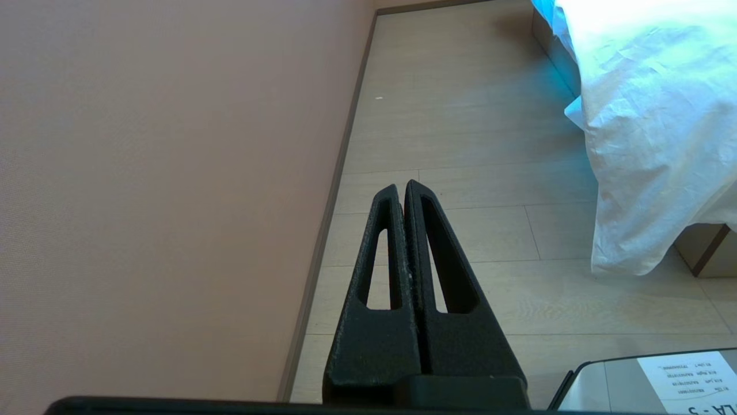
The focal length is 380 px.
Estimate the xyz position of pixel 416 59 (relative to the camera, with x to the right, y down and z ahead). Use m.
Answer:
(0.217, -0.717, 1.735)

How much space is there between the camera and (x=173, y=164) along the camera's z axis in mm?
430

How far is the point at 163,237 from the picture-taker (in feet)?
1.364

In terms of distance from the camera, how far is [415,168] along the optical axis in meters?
1.212

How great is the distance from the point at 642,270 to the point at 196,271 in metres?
0.698

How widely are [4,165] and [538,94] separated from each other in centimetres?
150.1

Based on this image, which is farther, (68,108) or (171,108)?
(171,108)

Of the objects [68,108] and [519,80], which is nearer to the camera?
[68,108]

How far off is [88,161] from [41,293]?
4.50 inches

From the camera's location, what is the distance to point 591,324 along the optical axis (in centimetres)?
77.8

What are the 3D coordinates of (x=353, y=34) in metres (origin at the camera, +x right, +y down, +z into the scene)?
(-0.063, -0.700, 1.461)

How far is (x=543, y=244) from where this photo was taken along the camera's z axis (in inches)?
36.92

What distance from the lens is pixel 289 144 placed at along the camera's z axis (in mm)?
787

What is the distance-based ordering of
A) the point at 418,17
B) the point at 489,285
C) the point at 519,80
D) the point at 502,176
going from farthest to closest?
the point at 418,17 → the point at 519,80 → the point at 502,176 → the point at 489,285

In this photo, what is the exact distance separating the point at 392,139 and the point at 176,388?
106.0 centimetres

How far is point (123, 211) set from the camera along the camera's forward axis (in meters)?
0.362

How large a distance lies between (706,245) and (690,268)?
0.082 metres

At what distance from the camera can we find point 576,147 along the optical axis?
1.165 meters

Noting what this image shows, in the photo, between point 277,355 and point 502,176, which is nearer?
point 277,355

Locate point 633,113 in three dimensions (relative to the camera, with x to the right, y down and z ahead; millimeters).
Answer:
(373, -142, 523)

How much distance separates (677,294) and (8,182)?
3.501ft

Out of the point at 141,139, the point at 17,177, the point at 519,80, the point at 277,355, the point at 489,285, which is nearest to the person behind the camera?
the point at 17,177

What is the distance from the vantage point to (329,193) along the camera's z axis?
1.099 m
